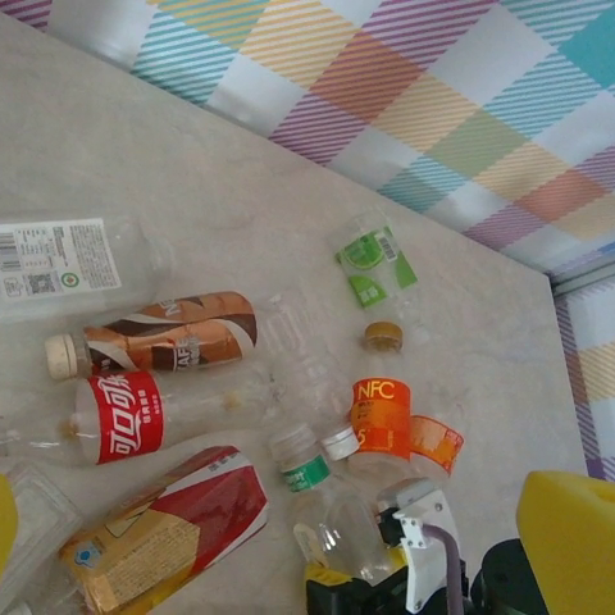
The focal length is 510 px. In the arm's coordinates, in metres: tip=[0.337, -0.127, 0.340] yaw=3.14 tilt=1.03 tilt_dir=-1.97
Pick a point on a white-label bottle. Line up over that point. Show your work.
White-label bottle: at (51, 256)
Going straight down, the gripper lands at: (9, 542)
Error right in the image ≈ -0.015 m, ignoring height (the point only appears right of the landing spot because of the viewpoint)
Error up in the image ≈ 0.189 m
Image right, in the arm's axes = (cos(yaw), sin(yaw)) = (cos(3.14), sin(3.14)) = (-1.000, 0.002)
Image up, in the arm's axes = (-sin(yaw), cos(yaw)) = (-0.002, -1.000)
Move = error right · image right + error up · image up = -0.015 · (-1.000, 0.002) + 0.189 · (-0.002, -1.000) = (0.015, -0.189) m
Goal = tip + move = (0.337, -0.127) + (0.015, -0.189) = (0.352, -0.316) m
Distance to move = √(0.015² + (-0.189)²) = 0.190 m
Lined up before moving (within 0.02 m)? 0.190 ≥ 0.02, so no
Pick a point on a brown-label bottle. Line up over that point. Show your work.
Brown-label bottle: at (167, 336)
Going straight down, the gripper lands at: (9, 542)
Error right in the image ≈ 0.078 m
Error up in the image ≈ 0.146 m
Image right, in the arm's axes = (cos(yaw), sin(yaw)) = (cos(3.14), sin(3.14)) = (-1.000, 0.002)
Image up, in the arm's axes = (-sin(yaw), cos(yaw)) = (-0.002, -1.000)
Move = error right · image right + error up · image up = 0.078 · (-1.000, 0.002) + 0.146 · (-0.002, -1.000) = (-0.078, -0.146) m
Goal = tip + move = (0.337, -0.127) + (-0.078, -0.146) = (0.259, -0.273) m
Distance to move = √((-0.078)² + (-0.146)²) = 0.166 m
Lined up before moving (within 0.02 m)? 0.166 ≥ 0.02, so no
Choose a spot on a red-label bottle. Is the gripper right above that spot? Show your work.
Red-label bottle: at (115, 417)
Going straight down, the gripper lands at: (9, 542)
Error right in the image ≈ 0.044 m
Error up in the image ≈ 0.077 m
Image right, in the arm's axes = (cos(yaw), sin(yaw)) = (cos(3.14), sin(3.14)) = (-1.000, 0.002)
Image up, in the arm's axes = (-sin(yaw), cos(yaw)) = (-0.002, -1.000)
Move = error right · image right + error up · image up = 0.044 · (-1.000, 0.002) + 0.077 · (-0.002, -1.000) = (-0.044, -0.077) m
Goal = tip + move = (0.337, -0.127) + (-0.044, -0.077) = (0.293, -0.204) m
Distance to move = √((-0.044)² + (-0.077)²) = 0.089 m
Lined up (within 0.02 m)? 0.089 ≥ 0.02, so no
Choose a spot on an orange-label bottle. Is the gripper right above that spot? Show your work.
Orange-label bottle: at (382, 417)
Going straight down, the gripper lands at: (9, 542)
Error right in the image ≈ 0.295 m
Error up in the image ≈ 0.108 m
Image right, in the arm's axes = (cos(yaw), sin(yaw)) = (cos(3.14), sin(3.14)) = (-1.000, 0.002)
Image up, in the arm's axes = (-sin(yaw), cos(yaw)) = (-0.002, -1.000)
Move = error right · image right + error up · image up = 0.295 · (-1.000, 0.002) + 0.108 · (-0.002, -1.000) = (-0.295, -0.107) m
Goal = tip + move = (0.337, -0.127) + (-0.295, -0.107) = (0.042, -0.234) m
Distance to move = √((-0.295)² + (-0.107)²) = 0.314 m
Lined up (within 0.02 m)? 0.314 ≥ 0.02, so no
